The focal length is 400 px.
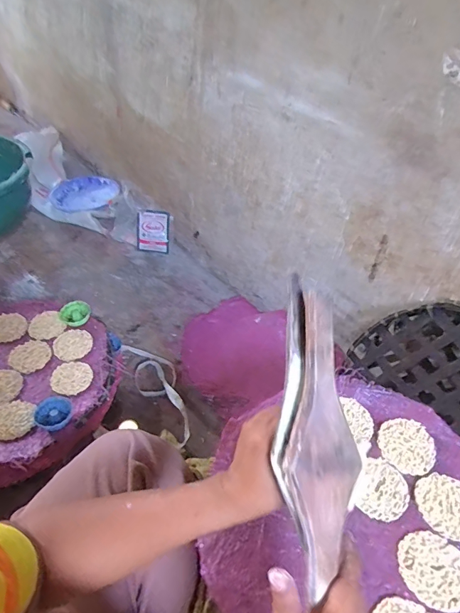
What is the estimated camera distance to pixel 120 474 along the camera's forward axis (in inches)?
20.11

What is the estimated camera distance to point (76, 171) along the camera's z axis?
1382mm

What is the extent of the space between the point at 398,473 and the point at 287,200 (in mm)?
533

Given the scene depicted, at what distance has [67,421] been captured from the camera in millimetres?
676

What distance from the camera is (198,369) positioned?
882 mm

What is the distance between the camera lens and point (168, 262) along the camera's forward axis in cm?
112.6

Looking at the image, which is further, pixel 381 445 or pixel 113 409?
pixel 113 409

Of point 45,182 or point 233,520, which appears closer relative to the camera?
point 233,520

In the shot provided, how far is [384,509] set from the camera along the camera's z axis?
504mm

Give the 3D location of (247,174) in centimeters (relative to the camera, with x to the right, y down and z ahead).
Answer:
(3.9, -29.0, 87.1)

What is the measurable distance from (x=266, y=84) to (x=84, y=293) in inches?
25.97

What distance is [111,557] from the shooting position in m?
0.35

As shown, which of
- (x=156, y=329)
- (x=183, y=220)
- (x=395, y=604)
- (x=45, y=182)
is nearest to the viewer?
(x=395, y=604)

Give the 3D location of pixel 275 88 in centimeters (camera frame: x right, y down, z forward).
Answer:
(8.4, -40.2, 72.7)

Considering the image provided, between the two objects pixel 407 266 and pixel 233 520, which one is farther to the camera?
pixel 407 266

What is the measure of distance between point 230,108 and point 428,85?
1.357 feet

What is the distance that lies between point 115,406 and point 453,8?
82.0cm

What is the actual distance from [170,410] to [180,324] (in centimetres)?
23.0

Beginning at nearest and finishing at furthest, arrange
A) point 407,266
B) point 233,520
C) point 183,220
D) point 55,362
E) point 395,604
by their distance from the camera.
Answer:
point 233,520, point 395,604, point 407,266, point 55,362, point 183,220

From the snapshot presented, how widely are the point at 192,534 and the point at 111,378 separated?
45.5 cm

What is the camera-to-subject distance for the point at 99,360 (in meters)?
0.80

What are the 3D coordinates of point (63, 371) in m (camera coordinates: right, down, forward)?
(-0.322, 0.126, 0.771)

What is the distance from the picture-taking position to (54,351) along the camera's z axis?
0.80m
